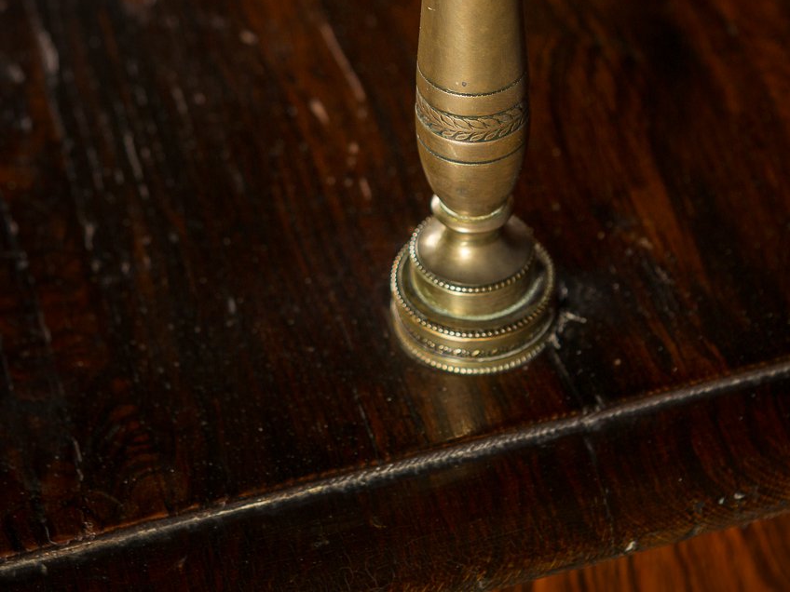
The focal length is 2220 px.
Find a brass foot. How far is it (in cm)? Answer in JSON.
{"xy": [471, 293], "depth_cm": 47.8}
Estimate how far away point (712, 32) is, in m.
0.57
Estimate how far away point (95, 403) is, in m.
0.48
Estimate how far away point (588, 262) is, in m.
0.51
